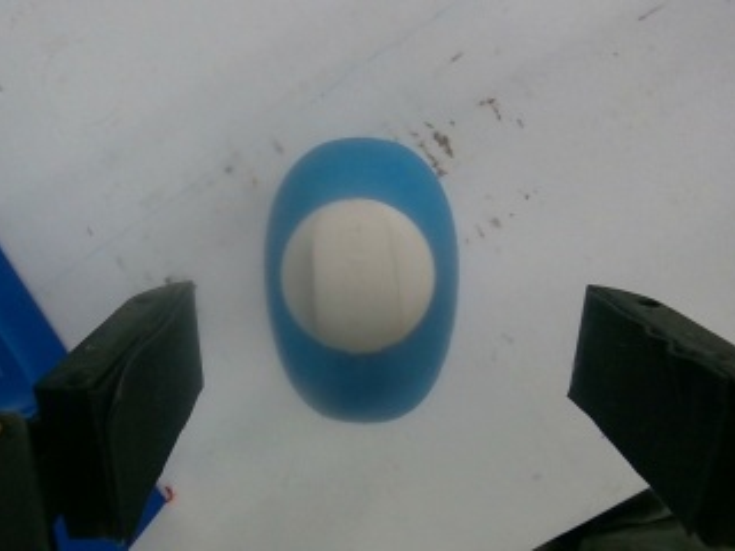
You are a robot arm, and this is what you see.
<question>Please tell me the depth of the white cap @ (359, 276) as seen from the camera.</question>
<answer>101 mm</answer>
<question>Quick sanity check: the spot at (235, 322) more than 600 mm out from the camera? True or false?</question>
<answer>false</answer>
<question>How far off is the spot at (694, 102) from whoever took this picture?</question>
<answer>287 mm</answer>
